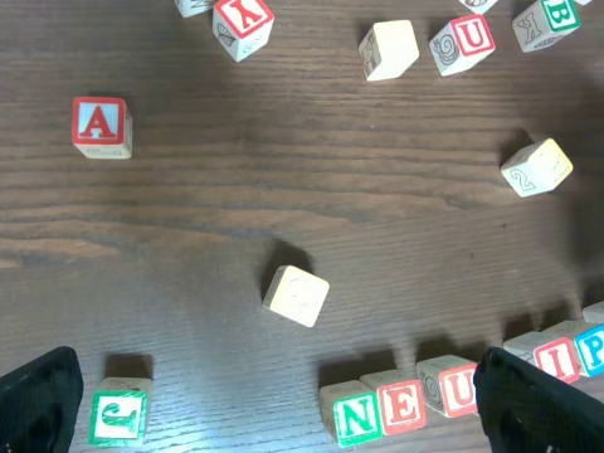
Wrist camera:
Q1. Please tell me whether the spot at pixel <477, 321> or the cube seen at <102, 122> is farther from the camera. Answer in a sentence.
A1. It's the spot at pixel <477, 321>.

Q2. Please tell me whether the spot at pixel <180, 142> or the spot at pixel <482, 185> is farther from the camera. Answer in a sentence.
A2. It's the spot at pixel <482, 185>.

Q3. Please tell me whether the spot at pixel <88, 18> or the spot at pixel <496, 365> is farther from the camera. Answer in a sentence.
A3. It's the spot at pixel <88, 18>.

Q4. Any idea how far the spot at pixel <471, 380> is from the cube seen at <102, 122> (millimeters)? Answer in a sentence.
A4. They're about 285 mm apart.

Q5. distance from camera to the spot at pixel <222, 24> (millimeters)? Tell me briefly.
A5. Approximately 273 mm.

